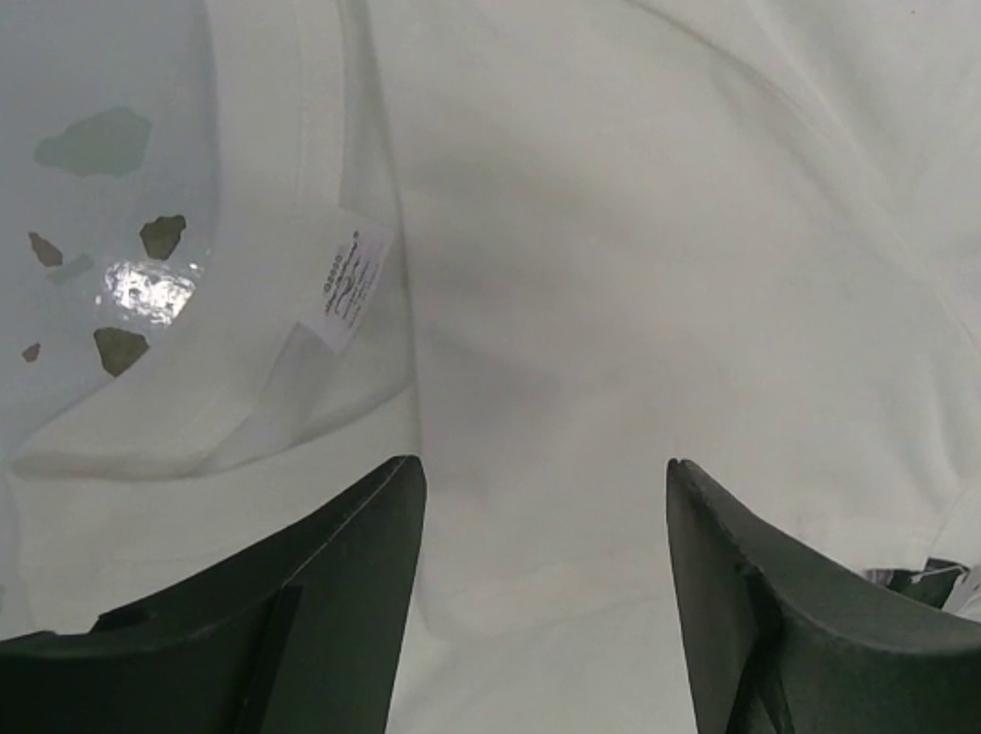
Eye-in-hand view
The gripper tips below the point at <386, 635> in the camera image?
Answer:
no
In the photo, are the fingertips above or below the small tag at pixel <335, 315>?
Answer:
below
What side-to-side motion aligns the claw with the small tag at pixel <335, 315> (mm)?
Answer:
56 to the left
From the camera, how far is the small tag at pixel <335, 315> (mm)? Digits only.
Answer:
187
